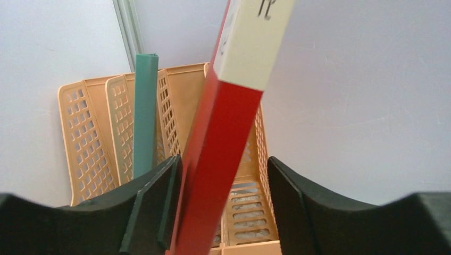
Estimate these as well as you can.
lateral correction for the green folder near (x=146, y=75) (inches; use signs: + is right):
-3
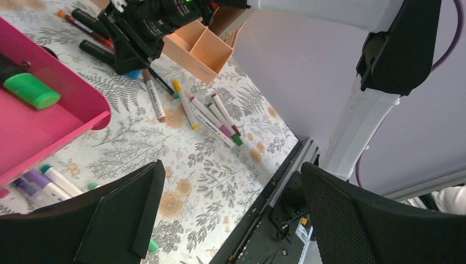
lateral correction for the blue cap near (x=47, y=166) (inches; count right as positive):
-9
